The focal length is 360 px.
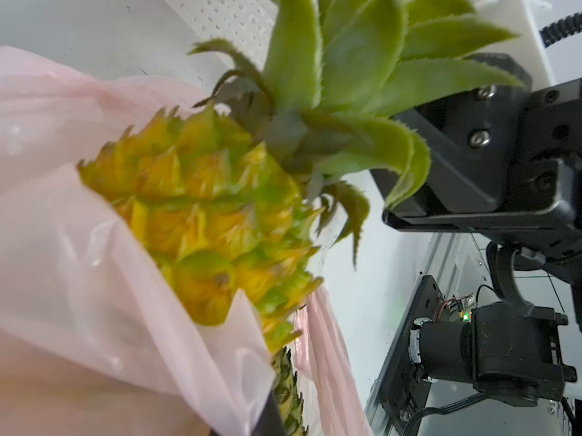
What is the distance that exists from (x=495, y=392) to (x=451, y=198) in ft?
1.057

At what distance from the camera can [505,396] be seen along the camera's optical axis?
403 mm

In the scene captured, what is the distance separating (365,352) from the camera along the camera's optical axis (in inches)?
16.77

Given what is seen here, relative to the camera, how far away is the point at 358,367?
0.413 m

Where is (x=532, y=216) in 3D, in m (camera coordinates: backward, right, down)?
(-0.152, 0.089, -0.002)

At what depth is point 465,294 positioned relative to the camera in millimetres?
615

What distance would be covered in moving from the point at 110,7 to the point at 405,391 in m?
0.482

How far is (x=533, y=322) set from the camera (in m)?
0.406

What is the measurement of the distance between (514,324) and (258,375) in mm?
403

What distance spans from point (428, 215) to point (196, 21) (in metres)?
0.247

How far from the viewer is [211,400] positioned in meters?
0.075

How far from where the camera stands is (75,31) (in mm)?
227

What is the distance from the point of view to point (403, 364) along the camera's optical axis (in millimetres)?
465

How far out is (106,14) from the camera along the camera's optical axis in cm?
24.8

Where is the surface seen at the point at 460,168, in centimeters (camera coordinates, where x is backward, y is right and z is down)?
(-15.2, 6.5, -1.9)

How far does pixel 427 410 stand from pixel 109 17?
1.687 ft

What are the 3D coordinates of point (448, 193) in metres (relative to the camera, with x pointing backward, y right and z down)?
(-0.163, 0.064, -0.011)
